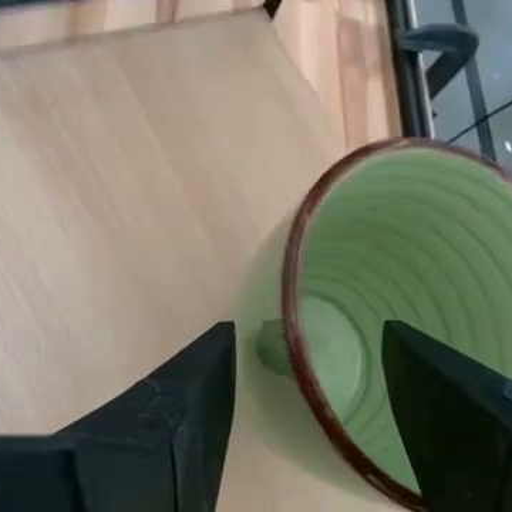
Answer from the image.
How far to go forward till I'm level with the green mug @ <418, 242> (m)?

0.046

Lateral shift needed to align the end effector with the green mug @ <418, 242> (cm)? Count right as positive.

3.7

